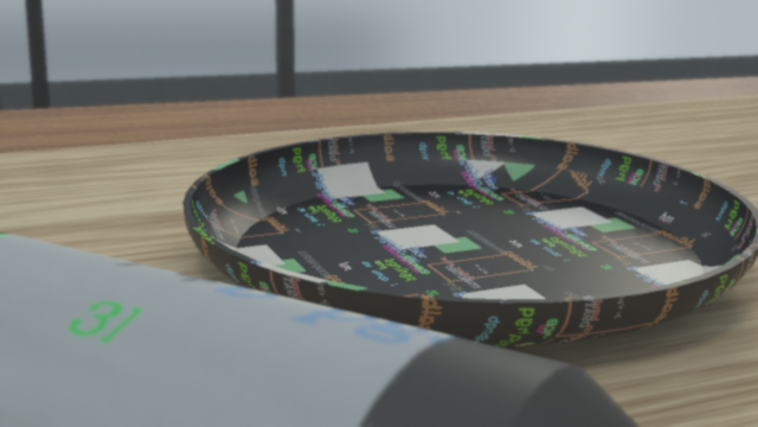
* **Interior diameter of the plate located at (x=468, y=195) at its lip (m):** 0.18 metres
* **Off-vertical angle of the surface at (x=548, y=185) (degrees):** 58°
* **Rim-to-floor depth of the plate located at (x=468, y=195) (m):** 0.02 metres
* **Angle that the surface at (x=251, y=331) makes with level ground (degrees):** 5°
